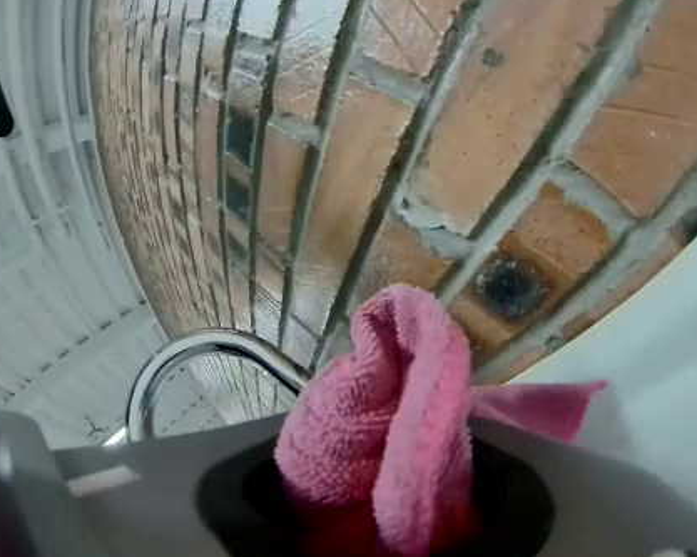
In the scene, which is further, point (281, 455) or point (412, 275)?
point (412, 275)

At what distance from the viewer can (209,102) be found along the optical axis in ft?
0.673

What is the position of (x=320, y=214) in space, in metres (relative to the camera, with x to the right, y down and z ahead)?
(-0.022, -0.047, 0.187)

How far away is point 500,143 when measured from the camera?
92 mm

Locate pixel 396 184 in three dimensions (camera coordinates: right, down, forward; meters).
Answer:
(0.027, -0.053, 0.137)

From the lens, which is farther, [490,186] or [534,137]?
[490,186]

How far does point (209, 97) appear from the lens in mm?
202

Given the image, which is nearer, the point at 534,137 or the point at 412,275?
the point at 534,137

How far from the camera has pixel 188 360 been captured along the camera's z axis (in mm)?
183

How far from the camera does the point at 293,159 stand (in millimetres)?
177

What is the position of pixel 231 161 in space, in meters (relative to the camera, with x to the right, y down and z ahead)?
(-0.114, -0.112, 0.225)

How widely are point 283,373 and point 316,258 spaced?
0.096m

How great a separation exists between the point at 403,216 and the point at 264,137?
13.0 cm

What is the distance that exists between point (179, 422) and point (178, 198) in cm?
524.5

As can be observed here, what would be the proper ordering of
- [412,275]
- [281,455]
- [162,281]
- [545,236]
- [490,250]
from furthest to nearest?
[162,281] → [412,275] → [490,250] → [545,236] → [281,455]

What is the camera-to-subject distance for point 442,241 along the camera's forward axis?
136 mm

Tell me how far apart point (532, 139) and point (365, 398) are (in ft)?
0.392

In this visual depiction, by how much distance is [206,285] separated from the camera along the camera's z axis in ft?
1.485

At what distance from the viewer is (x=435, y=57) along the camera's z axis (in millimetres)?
90

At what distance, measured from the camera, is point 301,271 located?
0.235 metres

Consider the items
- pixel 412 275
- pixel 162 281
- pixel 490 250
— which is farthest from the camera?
pixel 162 281

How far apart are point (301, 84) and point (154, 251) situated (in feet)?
2.526

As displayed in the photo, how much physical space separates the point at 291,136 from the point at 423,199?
0.350ft
